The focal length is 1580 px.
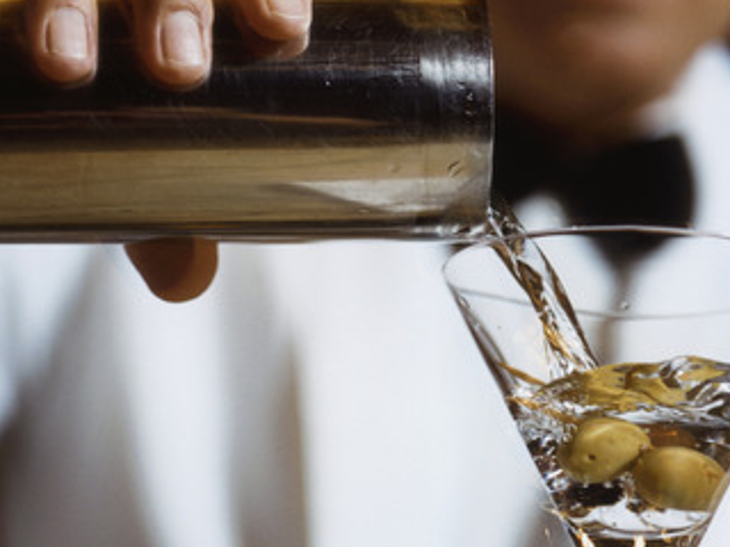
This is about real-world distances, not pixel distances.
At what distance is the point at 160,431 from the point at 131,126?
964 mm

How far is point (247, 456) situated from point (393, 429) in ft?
0.49

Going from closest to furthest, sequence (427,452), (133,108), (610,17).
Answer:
(133,108)
(610,17)
(427,452)

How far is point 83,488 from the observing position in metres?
1.56

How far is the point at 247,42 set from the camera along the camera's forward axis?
60 cm

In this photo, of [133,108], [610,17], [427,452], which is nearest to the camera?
[133,108]

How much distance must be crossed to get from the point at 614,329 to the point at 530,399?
5cm

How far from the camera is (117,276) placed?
5.11 ft

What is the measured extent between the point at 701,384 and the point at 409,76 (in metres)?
0.18

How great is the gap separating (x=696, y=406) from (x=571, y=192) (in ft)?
2.70

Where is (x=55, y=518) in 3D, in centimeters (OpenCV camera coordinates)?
(-31, 24, 157)

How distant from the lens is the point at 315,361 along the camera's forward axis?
1.52 metres

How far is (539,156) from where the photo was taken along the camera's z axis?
145 centimetres

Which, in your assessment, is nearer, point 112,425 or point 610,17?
point 610,17

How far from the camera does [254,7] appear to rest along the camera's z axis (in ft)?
1.95

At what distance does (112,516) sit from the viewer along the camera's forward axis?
1.54 m

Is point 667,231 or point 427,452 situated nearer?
point 667,231

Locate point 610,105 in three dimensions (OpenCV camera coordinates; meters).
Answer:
(0.22, -0.15, 1.43)

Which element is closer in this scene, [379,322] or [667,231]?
[667,231]

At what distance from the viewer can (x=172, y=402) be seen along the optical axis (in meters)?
1.54

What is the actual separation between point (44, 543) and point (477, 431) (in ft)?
1.46

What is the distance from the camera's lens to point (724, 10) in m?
1.54

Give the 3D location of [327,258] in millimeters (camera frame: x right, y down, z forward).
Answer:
(-37, -15, 1534)
